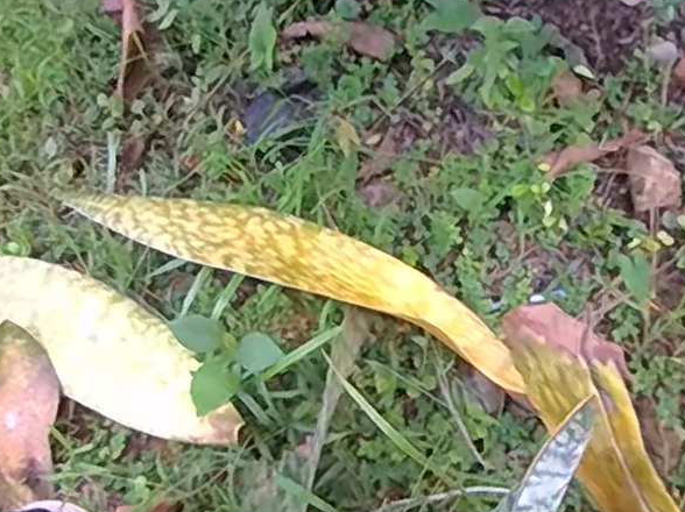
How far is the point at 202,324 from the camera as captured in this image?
0.63 m

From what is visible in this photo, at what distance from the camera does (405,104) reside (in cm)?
82.3

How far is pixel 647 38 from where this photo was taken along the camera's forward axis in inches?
33.22

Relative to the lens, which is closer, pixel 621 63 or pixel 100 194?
pixel 100 194

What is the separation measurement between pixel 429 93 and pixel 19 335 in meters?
0.48

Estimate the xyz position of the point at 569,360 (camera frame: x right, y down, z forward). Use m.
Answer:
(0.110, 0.051, 0.371)

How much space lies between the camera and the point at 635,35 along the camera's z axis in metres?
0.86

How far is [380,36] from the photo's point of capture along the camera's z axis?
865mm

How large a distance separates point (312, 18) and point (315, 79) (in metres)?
0.11

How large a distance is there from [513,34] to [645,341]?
0.973 ft

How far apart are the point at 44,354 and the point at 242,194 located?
8.99 inches

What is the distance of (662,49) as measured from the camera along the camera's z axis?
2.759 ft

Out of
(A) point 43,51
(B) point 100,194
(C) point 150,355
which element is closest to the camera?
(C) point 150,355

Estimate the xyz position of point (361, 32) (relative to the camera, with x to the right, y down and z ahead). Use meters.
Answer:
(0.021, -0.255, 0.867)

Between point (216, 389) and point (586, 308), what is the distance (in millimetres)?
340

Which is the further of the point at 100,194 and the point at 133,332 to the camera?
the point at 100,194

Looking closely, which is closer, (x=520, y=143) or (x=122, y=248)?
(x=122, y=248)

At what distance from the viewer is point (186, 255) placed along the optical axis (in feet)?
2.21

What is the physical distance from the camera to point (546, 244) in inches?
29.29

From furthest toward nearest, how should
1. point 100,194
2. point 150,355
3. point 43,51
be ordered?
point 43,51 → point 100,194 → point 150,355

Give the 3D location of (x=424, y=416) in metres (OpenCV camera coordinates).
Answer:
(0.074, 0.145, 0.682)

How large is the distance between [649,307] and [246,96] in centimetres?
48.0

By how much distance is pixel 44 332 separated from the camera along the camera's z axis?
2.124 ft
